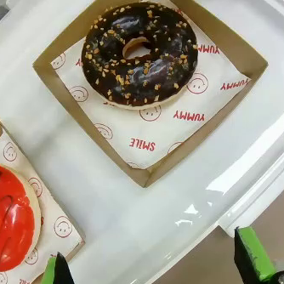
nearer the camera? pixel (33, 81) or pixel (162, 102)
Pixel (162, 102).
how far is pixel (33, 81) from pixel (111, 126) in real life
In meters, please.
Roughly 0.090 metres.
Estimate the distance from the camera to pixel (111, 126). In meters, please.
Roughly 0.251 metres.
How far is pixel (134, 245) away from pixel (67, 218), in meters?
Roughly 0.059 metres.
Determine whether pixel (109, 61) is positioned at a distance of less than 0.09 metres from the camera. Answer yes or no.
No.
Compute the depth of pixel (134, 245) in camera coordinates. In meters, please.
Roughly 0.235 metres.
camera to pixel (190, 179) distance pls
In meters, please.
Roughly 0.236 metres.
What is the distance between the camera and pixel (67, 218), in meters?
Roughly 0.242 metres.
